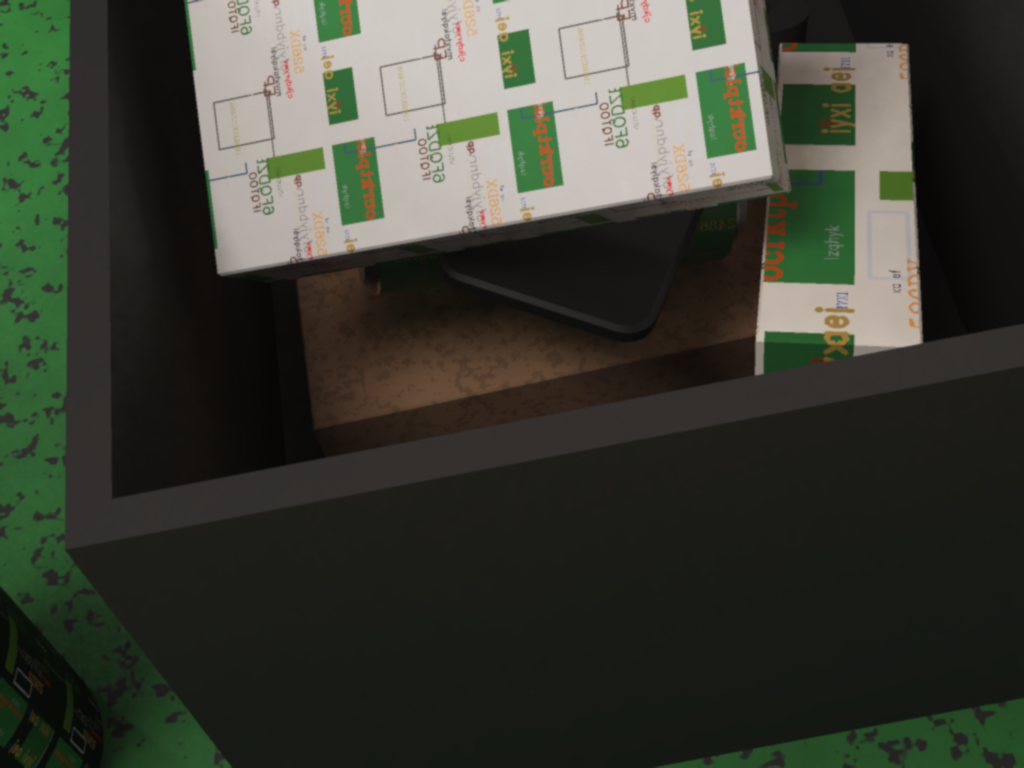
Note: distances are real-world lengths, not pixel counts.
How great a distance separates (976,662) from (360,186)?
0.252 m

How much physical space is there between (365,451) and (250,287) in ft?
0.886

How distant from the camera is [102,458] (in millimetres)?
394

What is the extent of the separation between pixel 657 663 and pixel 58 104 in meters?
0.449

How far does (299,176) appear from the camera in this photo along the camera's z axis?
1.599 feet

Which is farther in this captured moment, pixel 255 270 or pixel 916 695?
pixel 916 695

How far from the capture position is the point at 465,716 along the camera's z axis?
499 mm

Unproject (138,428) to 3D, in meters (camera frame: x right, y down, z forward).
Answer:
(-0.099, 0.012, 0.425)

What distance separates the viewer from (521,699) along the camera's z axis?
495 mm

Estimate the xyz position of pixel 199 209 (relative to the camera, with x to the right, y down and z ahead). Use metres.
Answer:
(-0.110, -0.062, 0.567)

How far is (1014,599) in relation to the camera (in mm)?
488

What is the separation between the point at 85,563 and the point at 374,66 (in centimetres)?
17.7

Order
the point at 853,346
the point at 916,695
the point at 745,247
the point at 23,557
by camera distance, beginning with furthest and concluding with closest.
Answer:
the point at 23,557 → the point at 745,247 → the point at 916,695 → the point at 853,346

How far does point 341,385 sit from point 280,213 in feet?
0.347

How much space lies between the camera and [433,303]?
596mm

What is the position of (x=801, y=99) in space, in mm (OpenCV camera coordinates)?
(101, -99, 561)

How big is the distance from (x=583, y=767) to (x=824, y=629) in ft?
0.367

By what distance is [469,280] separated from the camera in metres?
0.505

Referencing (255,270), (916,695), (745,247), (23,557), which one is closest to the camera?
(255,270)

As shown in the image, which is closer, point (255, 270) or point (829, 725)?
point (255, 270)

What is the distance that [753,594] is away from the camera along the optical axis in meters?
0.457

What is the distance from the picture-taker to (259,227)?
49.1 cm
